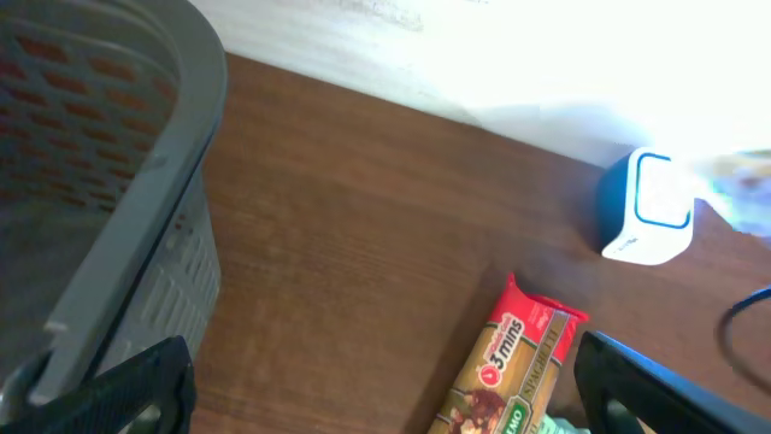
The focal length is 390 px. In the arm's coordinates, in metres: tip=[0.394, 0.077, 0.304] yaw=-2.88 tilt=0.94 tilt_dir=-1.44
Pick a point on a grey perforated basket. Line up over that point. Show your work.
Grey perforated basket: pixel (113, 72)
Going straight down, the gripper lands at: (328, 403)
Error right in the picture ~ -0.145 m
Error up in the picture ~ 0.163 m
Picture right, in the arm's axes = (cos(yaw), sin(yaw)) = (cos(-2.88), sin(-2.88)) = (-0.966, -0.259)
Picture up, in the arm's axes = (-sin(yaw), cos(yaw)) = (0.259, -0.966)
Move = error right * picture right + error up * picture up = -0.145 * (-0.966, -0.259) + 0.163 * (0.259, -0.966) = (0.182, -0.120) m
Goal = tip + move = (0.394, 0.077) + (0.182, -0.120) = (0.576, -0.043) m
Length of the move = sqrt(0.182**2 + (-0.120)**2) = 0.218 m
Lined up already (within 0.02 m)? 0.218 >= 0.02, so no
